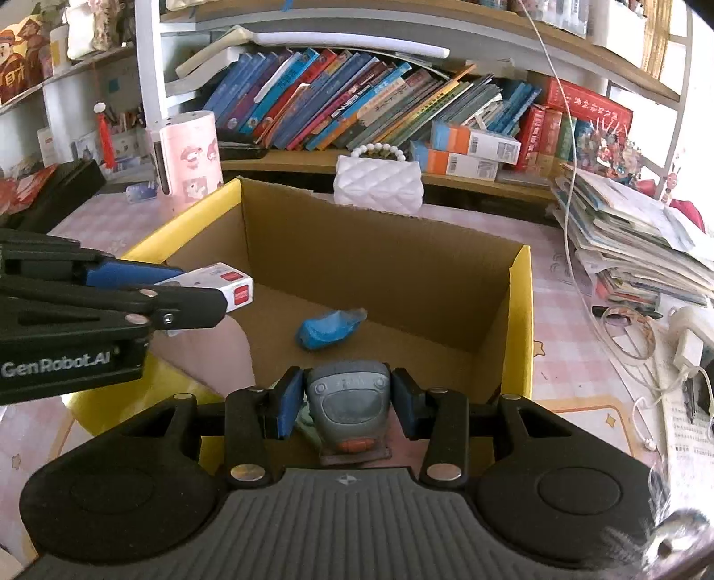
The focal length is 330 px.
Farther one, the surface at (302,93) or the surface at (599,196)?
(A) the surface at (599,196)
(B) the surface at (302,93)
B
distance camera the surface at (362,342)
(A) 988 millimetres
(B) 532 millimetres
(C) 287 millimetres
C
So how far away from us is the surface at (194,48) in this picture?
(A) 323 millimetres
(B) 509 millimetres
B
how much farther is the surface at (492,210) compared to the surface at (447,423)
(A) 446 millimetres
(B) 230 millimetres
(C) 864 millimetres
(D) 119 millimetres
A
